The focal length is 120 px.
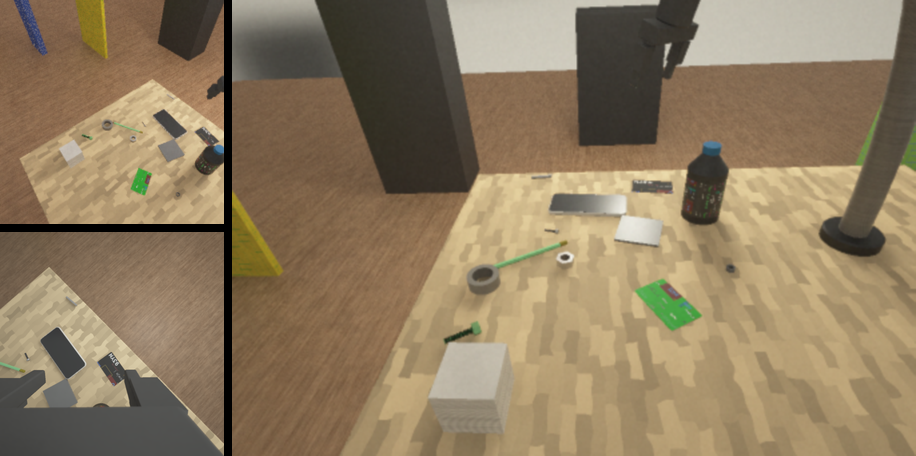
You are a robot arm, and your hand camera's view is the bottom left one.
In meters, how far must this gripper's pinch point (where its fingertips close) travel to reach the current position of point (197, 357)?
1.174

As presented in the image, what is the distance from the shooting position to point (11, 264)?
3.986ft

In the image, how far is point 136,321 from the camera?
3.523ft

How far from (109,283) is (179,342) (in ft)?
2.800

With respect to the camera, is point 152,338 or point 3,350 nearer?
point 3,350

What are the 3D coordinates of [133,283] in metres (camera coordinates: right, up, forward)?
(0.207, 0.587, 1.124)

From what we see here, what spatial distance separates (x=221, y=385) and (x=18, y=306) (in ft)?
4.704

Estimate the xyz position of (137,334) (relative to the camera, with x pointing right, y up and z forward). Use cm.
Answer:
(23.5, 8.9, 105.9)

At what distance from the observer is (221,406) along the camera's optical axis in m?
0.950

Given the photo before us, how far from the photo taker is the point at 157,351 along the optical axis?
1.030 meters

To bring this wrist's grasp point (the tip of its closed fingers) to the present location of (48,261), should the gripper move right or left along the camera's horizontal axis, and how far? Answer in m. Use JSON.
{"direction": "left", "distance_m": 0.626}

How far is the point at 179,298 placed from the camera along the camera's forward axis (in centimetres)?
108.3

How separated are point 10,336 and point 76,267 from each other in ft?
3.616

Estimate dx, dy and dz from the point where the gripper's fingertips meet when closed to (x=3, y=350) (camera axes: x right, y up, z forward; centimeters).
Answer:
(-31.1, 1.5, 23.8)

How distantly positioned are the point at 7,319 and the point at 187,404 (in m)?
1.267

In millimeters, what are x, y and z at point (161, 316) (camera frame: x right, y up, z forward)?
(455, 249, 1068)

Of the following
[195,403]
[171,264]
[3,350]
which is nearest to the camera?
[3,350]

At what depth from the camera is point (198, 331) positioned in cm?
103.6

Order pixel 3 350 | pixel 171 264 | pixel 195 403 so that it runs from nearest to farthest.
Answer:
pixel 3 350 < pixel 195 403 < pixel 171 264

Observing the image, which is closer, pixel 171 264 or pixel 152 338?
pixel 152 338

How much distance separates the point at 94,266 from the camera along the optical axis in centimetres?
116.6

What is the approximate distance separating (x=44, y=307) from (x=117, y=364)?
298 mm

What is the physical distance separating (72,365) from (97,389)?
10.2 centimetres

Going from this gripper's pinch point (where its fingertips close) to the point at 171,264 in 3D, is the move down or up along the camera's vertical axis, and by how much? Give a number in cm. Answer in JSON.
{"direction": "up", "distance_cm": 80.8}

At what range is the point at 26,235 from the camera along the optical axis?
125.2cm

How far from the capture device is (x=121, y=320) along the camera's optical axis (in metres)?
1.083
